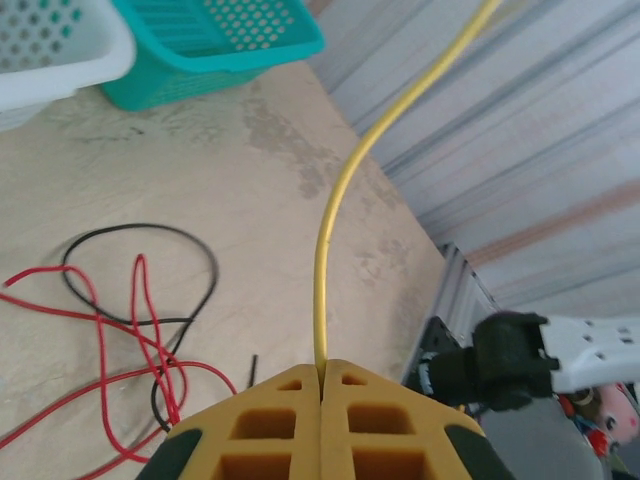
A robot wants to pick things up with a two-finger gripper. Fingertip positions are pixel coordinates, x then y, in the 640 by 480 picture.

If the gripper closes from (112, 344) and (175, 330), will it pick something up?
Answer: Yes

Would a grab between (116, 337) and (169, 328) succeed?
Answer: Yes

